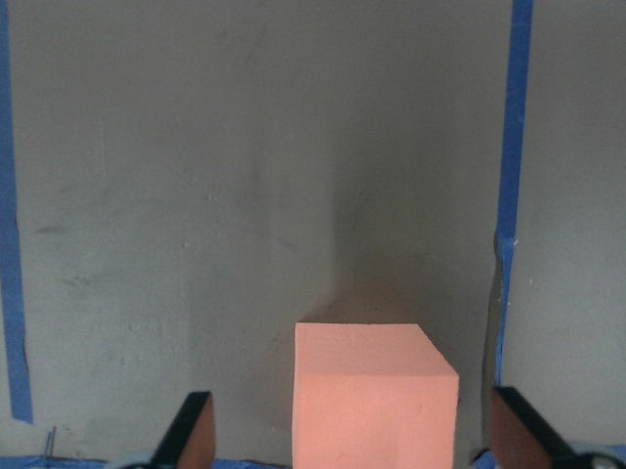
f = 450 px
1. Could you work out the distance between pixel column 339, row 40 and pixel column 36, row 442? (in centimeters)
That's roughly 24.5 cm.
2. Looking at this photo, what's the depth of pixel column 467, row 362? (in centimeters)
Looks like 23.3 cm.
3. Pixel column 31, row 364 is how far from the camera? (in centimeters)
The camera is 22.0 cm from pixel column 31, row 364.
